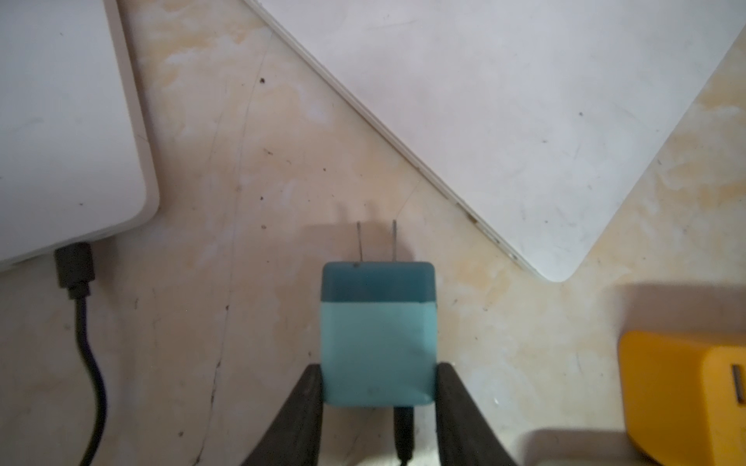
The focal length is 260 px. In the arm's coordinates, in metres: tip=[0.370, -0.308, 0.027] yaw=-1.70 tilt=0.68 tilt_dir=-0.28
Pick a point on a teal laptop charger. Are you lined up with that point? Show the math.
Teal laptop charger: at (378, 335)
Where the gripper would land if it went straight down: (375, 378)
Gap right in the image ≈ 0.000 m
Gap up in the image ≈ 0.015 m
Image right, in the arm's axes = (cos(yaw), sin(yaw)) = (cos(-1.70), sin(-1.70)) = (-0.129, -0.992)
Image up, in the arm's axes = (-sin(yaw), cos(yaw)) = (0.992, -0.129)
Move = gap right × image right + gap up × image up = 0.000 × (-0.129, -0.992) + 0.015 × (0.992, -0.129) = (0.015, -0.002) m
Target = tip + move = (0.370, -0.308) + (0.015, -0.002) = (0.385, -0.310) m
Distance to move = √(0.015² + (-0.002)²) = 0.015 m
Lined up (within 0.02 m)? 0.015 < 0.02, so yes
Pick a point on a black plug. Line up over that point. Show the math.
Black plug: at (75, 264)
Where the gripper would land if it went straight down: (375, 378)
Gap right in the image ≈ -0.114 m
Gap up in the image ≈ 0.039 m
Image right, in the arm's axes = (cos(yaw), sin(yaw)) = (cos(-1.70), sin(-1.70)) = (-0.129, -0.992)
Image up, in the arm's axes = (-sin(yaw), cos(yaw)) = (0.992, -0.129)
Move = gap right × image right + gap up × image up = -0.114 × (-0.129, -0.992) + 0.039 × (0.992, -0.129) = (0.053, 0.108) m
Target = tip + move = (0.370, -0.308) + (0.053, 0.108) = (0.423, -0.200) m
Distance to move = √(0.053² + 0.108²) = 0.120 m
Already lined up (within 0.02 m)? 0.120 ≥ 0.02, so no
